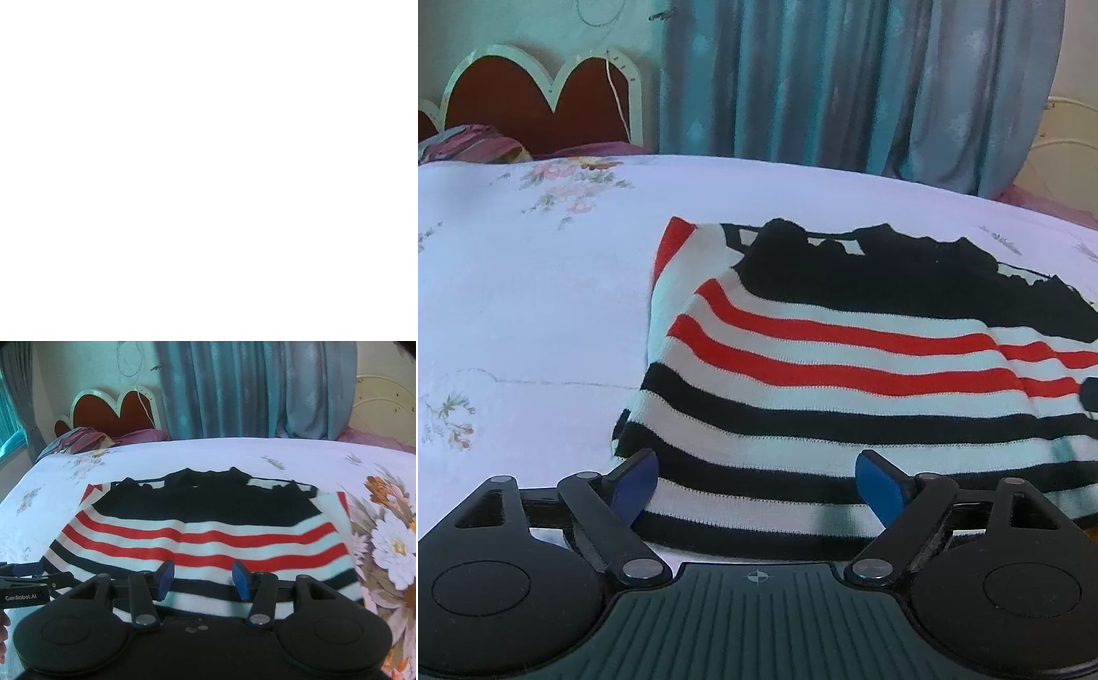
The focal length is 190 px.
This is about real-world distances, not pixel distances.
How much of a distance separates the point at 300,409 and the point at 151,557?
1.374m

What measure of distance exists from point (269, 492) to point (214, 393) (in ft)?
4.245

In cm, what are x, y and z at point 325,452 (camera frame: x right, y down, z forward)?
(29.9, -15.9, 38.7)

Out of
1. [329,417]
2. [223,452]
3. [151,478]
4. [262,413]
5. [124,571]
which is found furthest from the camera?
[262,413]

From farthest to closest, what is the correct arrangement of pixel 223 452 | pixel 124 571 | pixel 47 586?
pixel 223 452
pixel 124 571
pixel 47 586

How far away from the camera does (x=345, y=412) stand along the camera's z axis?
0.950 m

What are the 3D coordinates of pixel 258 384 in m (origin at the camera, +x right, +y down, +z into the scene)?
(0.401, -0.976, 1.124)

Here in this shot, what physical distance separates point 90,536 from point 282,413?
140.1cm

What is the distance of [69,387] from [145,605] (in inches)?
92.72

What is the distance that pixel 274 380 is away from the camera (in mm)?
1019

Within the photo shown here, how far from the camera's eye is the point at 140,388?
130.2 cm

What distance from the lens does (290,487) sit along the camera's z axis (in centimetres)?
29.1

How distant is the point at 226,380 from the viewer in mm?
1138

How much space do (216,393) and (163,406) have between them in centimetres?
45.7

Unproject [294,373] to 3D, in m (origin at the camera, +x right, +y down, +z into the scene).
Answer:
(0.610, -0.964, 0.917)

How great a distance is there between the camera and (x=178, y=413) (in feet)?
4.551

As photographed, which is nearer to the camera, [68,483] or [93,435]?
[68,483]

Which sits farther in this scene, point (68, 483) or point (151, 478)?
point (68, 483)

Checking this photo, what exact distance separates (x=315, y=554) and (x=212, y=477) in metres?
0.223

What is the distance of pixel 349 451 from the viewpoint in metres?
0.385

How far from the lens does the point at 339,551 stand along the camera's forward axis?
0.579 ft

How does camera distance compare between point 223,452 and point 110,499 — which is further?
point 223,452

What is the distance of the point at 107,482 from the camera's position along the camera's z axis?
37.8 cm
